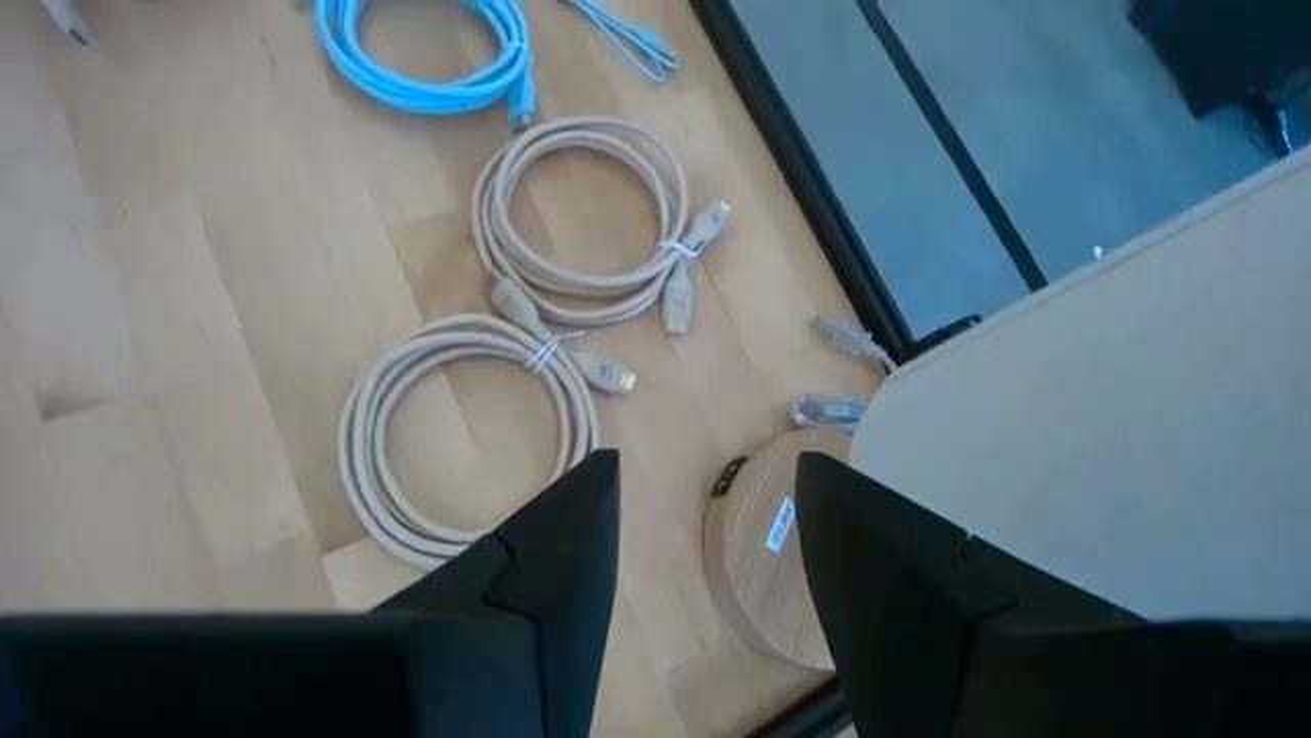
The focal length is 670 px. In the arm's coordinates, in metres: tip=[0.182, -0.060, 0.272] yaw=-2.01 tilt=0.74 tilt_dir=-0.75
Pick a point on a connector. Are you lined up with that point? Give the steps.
Connector: pixel (607, 376)
Where the gripper would land if it went straight down: (530, 560)
Error right in the image ≈ 0.038 m
Error up in the image ≈ 0.111 m
Image right, in the arm's axes = (cos(yaw), sin(yaw)) = (cos(-2.01), sin(-2.01)) = (-0.425, -0.905)
Image up, in the arm's axes = (-sin(yaw), cos(yaw)) = (0.905, -0.425)
Move = error right × image right + error up × image up = 0.038 × (-0.425, -0.905) + 0.111 × (0.905, -0.425) = (0.084, -0.082) m
Goal = tip + move = (0.182, -0.060) + (0.084, -0.082) = (0.266, -0.142) m
Distance to move = √(0.084² + (-0.082)²) = 0.117 m
Lined up (within 0.02 m)? 0.117 ≥ 0.02, so no
